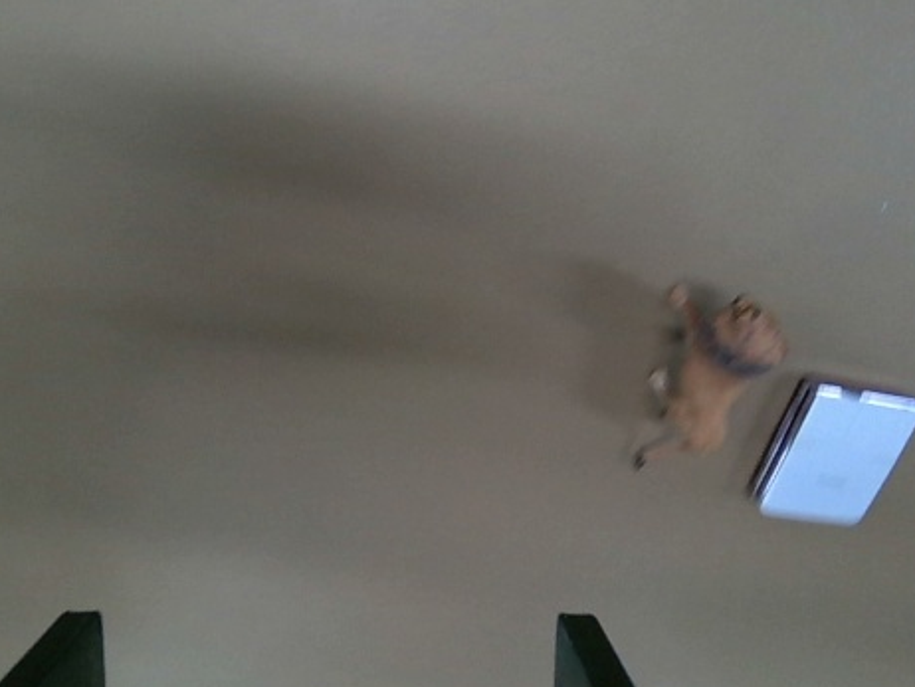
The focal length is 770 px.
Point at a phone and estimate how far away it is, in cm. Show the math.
Pixel: (836, 452)
Edge pixels: (793, 519), (867, 387)
Span in pixels = √((867 − 793)² + (519 − 387)²) = 151 px
Actual span ≈ 9.3 cm
Depth = focal length × actual span ÷ span in pixels = 770 × 9.3 ÷ 151 = 47.4 cm
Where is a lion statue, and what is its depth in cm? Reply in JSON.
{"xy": [711, 377], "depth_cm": 37.4}
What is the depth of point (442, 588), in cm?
48.6
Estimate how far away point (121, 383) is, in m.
0.409
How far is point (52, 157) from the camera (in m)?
0.357
